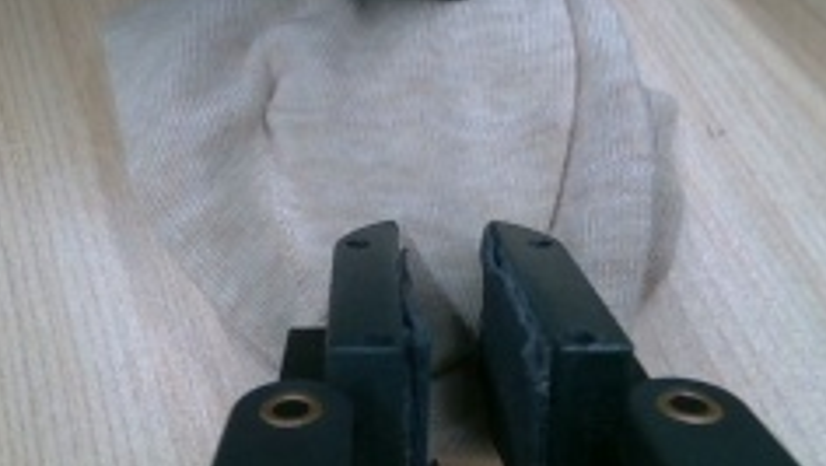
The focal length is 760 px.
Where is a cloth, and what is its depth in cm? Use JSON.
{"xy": [334, 106], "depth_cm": 10.7}
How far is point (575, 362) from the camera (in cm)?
6.6
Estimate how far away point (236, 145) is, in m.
0.11
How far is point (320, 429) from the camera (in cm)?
6.0
